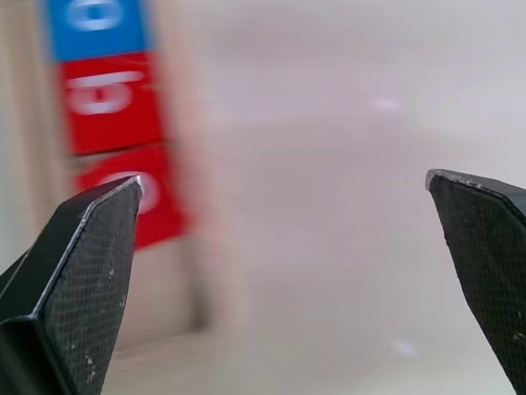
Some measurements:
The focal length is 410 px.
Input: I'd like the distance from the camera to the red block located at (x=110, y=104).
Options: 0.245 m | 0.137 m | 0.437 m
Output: 0.137 m
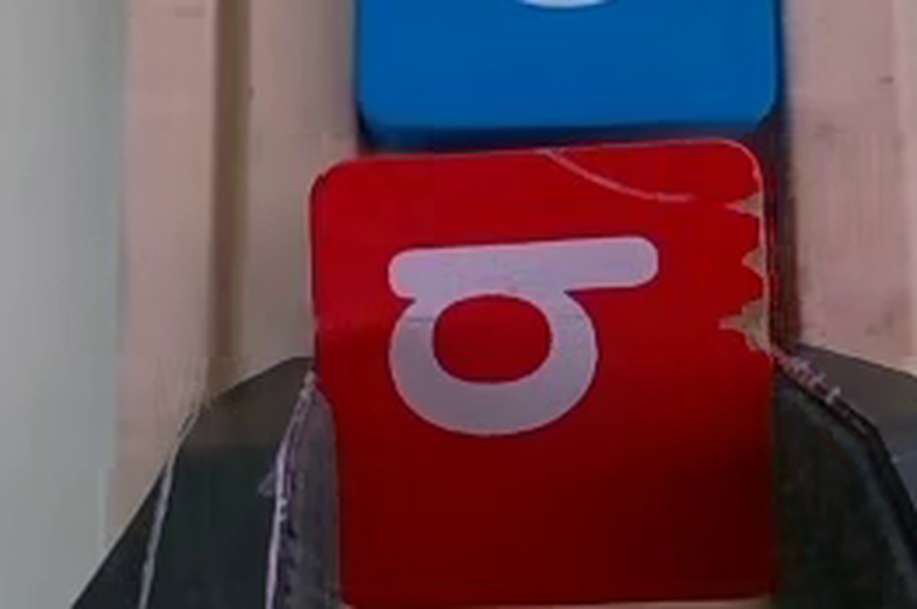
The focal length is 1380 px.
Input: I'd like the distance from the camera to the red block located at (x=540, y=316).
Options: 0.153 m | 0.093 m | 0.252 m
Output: 0.093 m
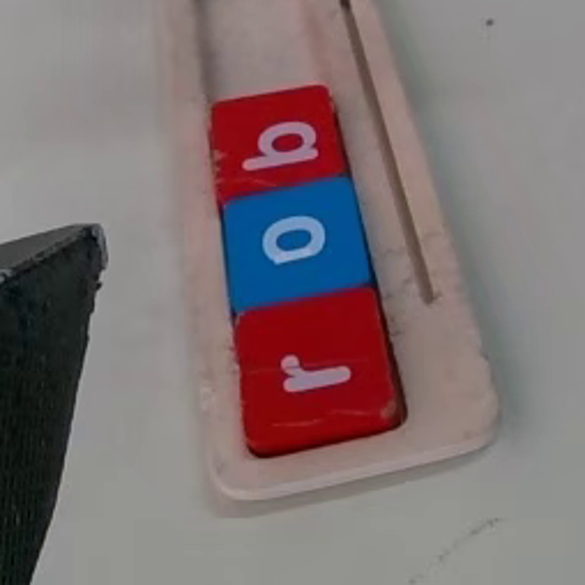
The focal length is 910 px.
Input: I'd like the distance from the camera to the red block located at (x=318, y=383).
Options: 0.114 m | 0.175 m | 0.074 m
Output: 0.175 m
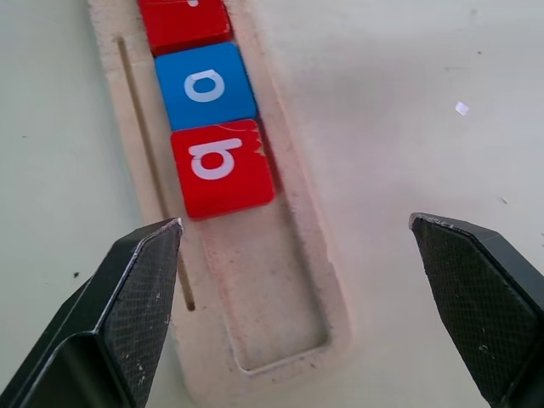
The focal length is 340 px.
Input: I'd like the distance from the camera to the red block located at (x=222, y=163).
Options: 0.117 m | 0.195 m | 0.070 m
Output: 0.117 m
